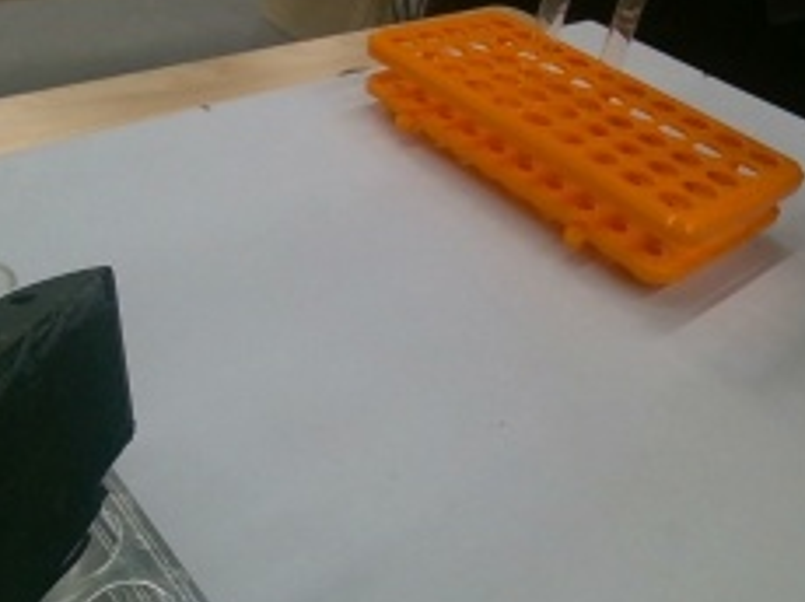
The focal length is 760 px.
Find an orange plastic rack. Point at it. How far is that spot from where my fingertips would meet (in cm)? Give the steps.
Where the fingertips would meet: pixel (487, 293), depth ≈ 11.2 cm
Orange plastic rack: pixel (659, 187), depth ≈ 37.1 cm
Ahead = object depth - fingertip depth = 37.1 - 11.2 = 25.9 cm
Right of the fingertips ≈ 10.7 cm
Down from the fingertips ≈ -4.8 cm
Straight-line distance = √(ahead² + right² + down²) = √(25.9² + 10.7² + (-4.8)²) = 28.4 cm
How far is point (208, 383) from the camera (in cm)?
29.5
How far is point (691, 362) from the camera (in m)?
0.347
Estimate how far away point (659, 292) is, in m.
0.385
